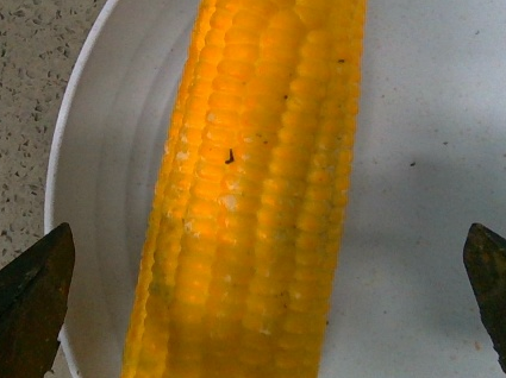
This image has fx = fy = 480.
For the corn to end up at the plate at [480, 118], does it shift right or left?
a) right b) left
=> a)
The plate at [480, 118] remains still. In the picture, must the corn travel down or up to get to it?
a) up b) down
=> a)
